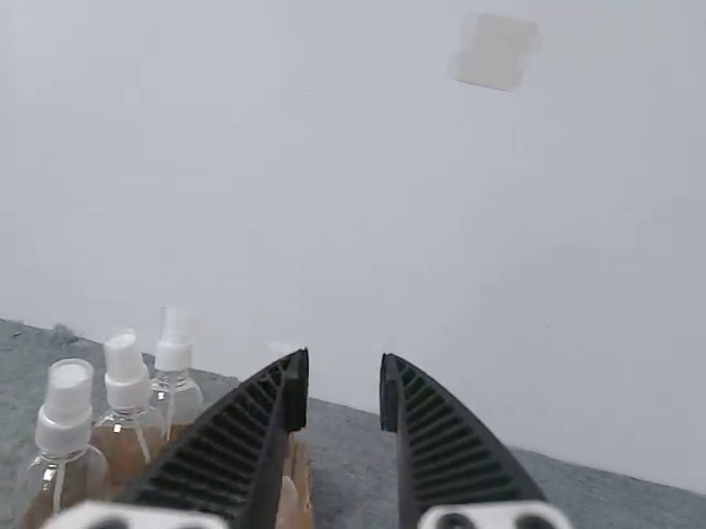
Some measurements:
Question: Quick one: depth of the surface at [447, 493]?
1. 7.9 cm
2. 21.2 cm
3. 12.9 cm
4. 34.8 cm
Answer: 1. 7.9 cm

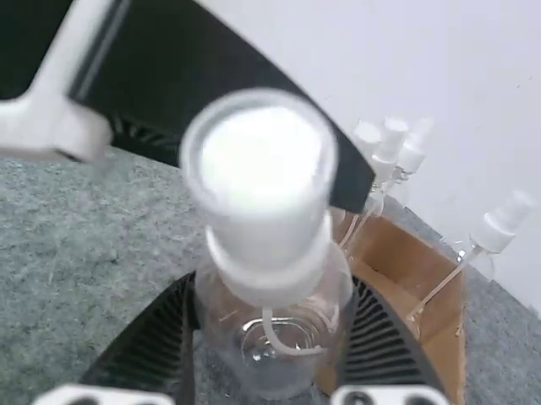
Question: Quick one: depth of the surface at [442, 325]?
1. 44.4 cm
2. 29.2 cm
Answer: 2. 29.2 cm

